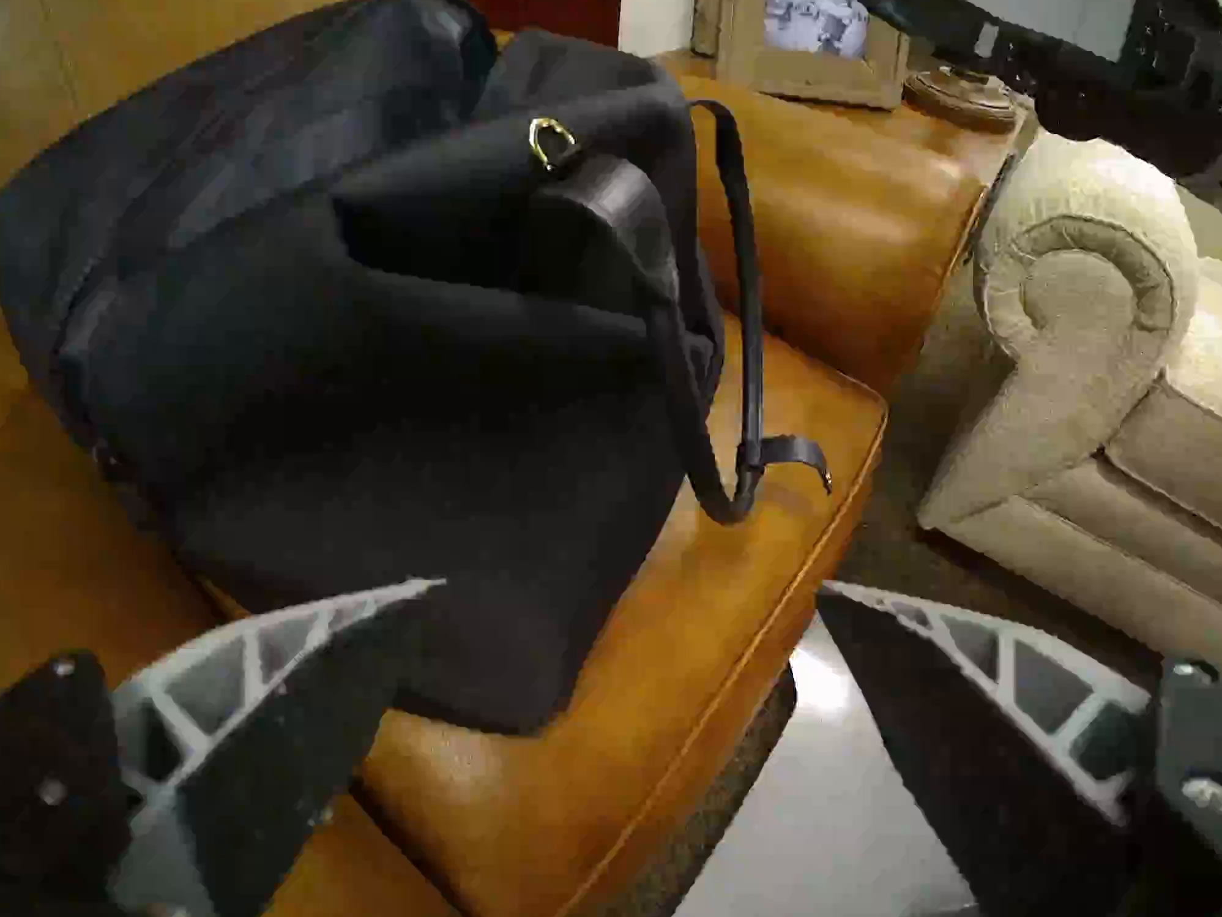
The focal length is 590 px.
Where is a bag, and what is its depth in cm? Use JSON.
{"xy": [361, 291], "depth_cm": 16.3}
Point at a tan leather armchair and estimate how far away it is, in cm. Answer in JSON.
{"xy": [454, 865], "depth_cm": 27.6}
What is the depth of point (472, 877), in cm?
27.5
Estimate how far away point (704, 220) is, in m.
0.599
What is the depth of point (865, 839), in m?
0.631
